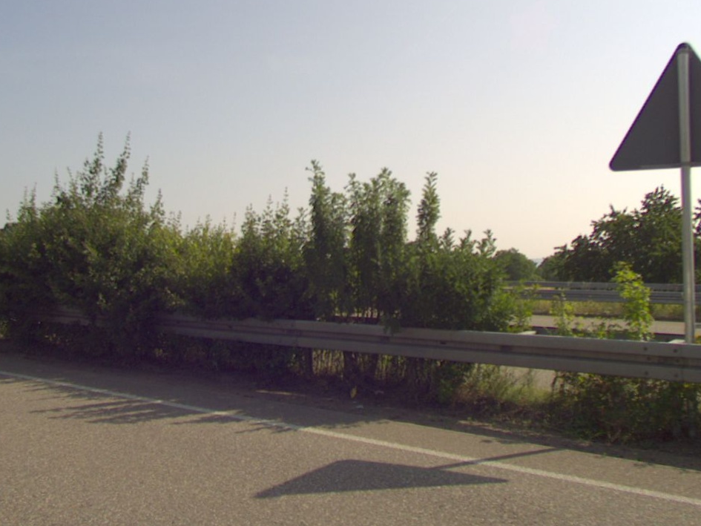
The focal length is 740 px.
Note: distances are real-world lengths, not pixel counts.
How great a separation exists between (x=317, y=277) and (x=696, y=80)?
158 inches

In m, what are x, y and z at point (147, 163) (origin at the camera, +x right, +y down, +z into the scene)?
(-3.50, -1.67, 12.45)

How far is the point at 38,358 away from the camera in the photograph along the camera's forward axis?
11.3 metres

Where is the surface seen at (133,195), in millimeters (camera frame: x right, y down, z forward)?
(-3255, -981, 10832)

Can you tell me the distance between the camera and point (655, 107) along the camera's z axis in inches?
261

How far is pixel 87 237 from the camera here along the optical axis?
10.8 meters

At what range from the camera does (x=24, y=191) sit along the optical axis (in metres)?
12.9

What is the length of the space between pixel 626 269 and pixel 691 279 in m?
0.49

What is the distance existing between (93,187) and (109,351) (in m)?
2.75

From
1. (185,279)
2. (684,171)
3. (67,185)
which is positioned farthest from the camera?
(67,185)

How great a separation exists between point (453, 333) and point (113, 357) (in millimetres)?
5716

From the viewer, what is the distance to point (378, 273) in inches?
316

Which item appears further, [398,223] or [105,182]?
[105,182]

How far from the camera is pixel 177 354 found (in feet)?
32.9

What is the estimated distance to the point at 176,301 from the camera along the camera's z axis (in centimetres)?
931

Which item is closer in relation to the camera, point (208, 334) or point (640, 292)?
point (640, 292)

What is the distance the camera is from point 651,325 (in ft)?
21.9

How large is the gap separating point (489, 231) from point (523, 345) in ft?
3.79

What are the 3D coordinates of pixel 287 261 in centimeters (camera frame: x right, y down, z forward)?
(-76, -2, 869)

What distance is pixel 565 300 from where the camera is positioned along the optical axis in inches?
286

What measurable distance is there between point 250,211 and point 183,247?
4.27 ft

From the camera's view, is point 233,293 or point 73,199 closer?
point 233,293

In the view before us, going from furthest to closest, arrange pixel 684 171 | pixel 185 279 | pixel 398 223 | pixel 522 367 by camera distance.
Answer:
pixel 185 279 → pixel 398 223 → pixel 522 367 → pixel 684 171
